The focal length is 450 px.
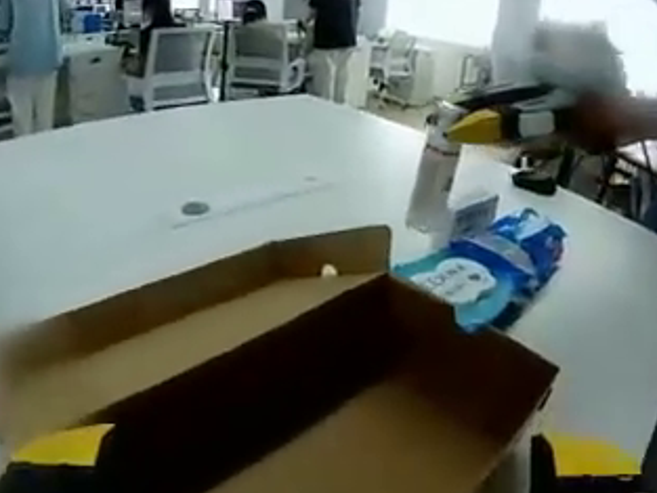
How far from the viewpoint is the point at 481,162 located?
36.45 inches

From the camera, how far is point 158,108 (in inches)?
96.18

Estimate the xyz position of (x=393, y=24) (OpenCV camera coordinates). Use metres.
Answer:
(0.778, -2.644, 4.769)

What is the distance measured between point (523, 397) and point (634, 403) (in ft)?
0.603

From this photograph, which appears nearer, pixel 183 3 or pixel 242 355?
pixel 242 355

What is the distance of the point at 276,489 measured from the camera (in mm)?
261

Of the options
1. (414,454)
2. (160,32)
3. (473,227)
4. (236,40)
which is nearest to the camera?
(414,454)

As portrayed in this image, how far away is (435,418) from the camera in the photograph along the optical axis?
327 millimetres

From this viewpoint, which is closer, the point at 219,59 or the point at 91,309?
the point at 91,309

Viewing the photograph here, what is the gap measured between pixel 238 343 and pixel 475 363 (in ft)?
0.555

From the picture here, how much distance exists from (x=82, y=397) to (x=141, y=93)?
8.543 feet

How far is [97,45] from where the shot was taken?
252.6 cm

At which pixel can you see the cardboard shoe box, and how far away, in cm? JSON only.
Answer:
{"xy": [330, 462], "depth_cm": 28.5}

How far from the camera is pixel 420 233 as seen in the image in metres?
0.598

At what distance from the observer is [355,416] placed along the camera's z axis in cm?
32.4

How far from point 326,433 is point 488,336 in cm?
13.6

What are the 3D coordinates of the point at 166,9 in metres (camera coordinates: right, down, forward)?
(-1.012, -1.471, 2.344)

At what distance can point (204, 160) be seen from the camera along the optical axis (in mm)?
761
